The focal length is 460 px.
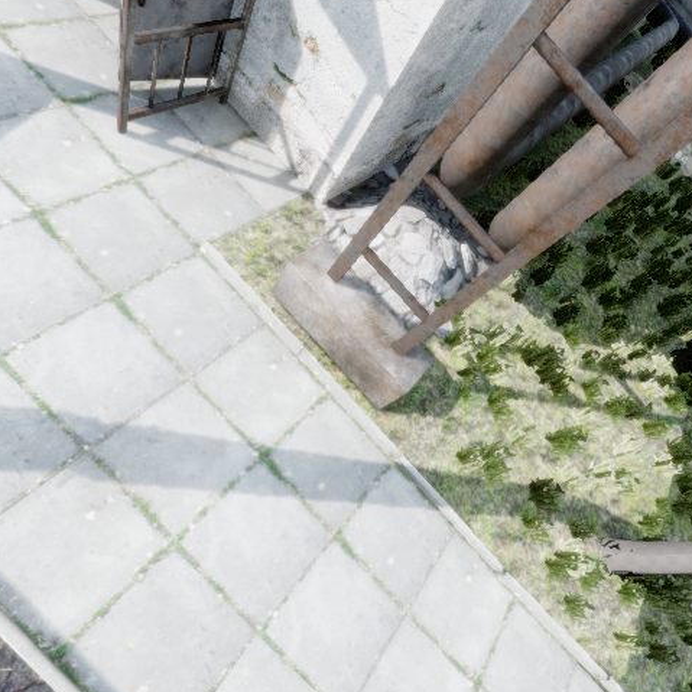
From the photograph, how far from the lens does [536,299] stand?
729cm

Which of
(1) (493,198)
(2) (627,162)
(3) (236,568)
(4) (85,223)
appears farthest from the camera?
(1) (493,198)

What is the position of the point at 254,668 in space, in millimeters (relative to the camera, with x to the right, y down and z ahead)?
(-701, 2512, 3545)

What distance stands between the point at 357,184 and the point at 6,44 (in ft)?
13.1

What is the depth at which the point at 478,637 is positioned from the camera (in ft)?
14.7

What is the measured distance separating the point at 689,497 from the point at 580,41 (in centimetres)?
648

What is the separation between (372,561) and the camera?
4.33 m

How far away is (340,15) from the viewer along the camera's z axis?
14.9ft

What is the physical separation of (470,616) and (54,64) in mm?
7160

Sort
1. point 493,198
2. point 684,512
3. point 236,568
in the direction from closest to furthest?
point 236,568, point 684,512, point 493,198

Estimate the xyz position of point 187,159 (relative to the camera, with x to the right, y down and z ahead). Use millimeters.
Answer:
(-1771, -2082, 5354)

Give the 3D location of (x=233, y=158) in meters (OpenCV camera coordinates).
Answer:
(-1.33, -2.23, 5.67)

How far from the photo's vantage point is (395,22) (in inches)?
168

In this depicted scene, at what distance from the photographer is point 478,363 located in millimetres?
5670

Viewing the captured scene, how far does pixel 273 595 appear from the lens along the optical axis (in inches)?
151

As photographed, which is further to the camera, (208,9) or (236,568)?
(208,9)

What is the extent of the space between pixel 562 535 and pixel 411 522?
223 centimetres

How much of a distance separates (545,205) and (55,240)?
4.69 meters

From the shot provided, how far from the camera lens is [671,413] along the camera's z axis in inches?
304

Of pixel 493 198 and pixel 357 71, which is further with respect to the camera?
pixel 493 198

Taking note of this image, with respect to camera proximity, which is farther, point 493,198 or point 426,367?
point 493,198

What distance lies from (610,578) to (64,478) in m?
6.11

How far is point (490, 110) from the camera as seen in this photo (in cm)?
457
